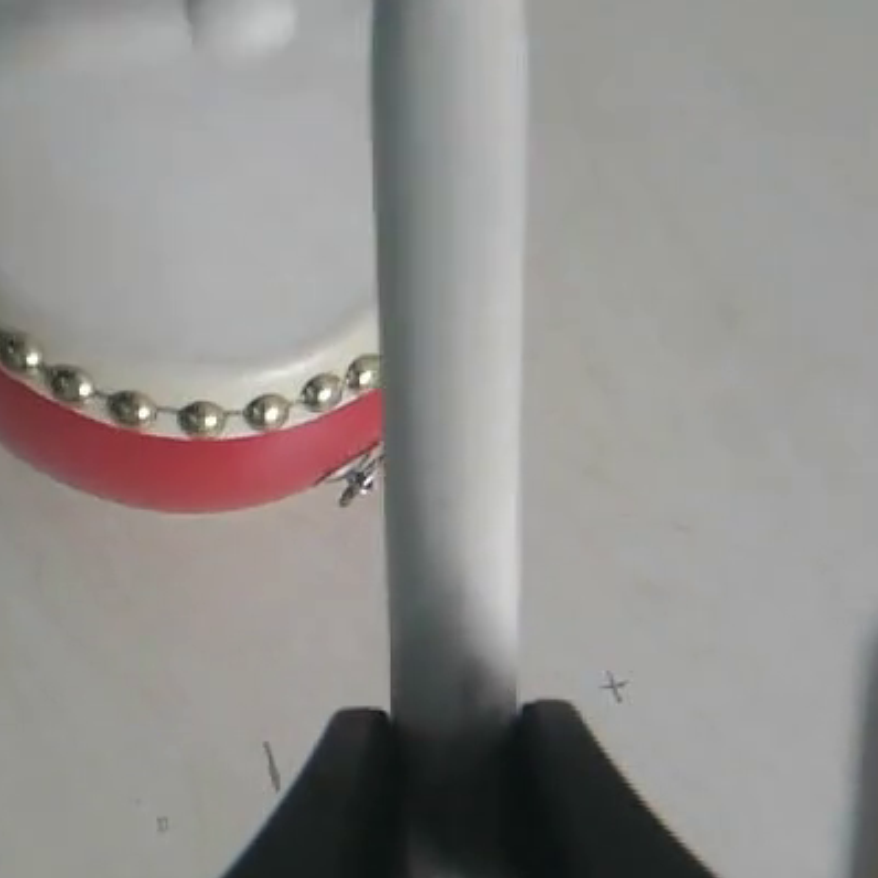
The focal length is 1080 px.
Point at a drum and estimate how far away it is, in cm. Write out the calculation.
Position in the image: (133, 252)
Opposite edges: (120, 72), (149, 506)
Span in the image = √((149 − 120)² + (506 − 72)²) = 435 px
Actual span ≈ 9.6 cm
Distance from the camera = focal length × actual span ÷ span in the image = 1080 × 9.6 ÷ 435 = 23.8 cm
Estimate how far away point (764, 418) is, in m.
0.380
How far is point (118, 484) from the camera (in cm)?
25.1
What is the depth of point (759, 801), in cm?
35.2
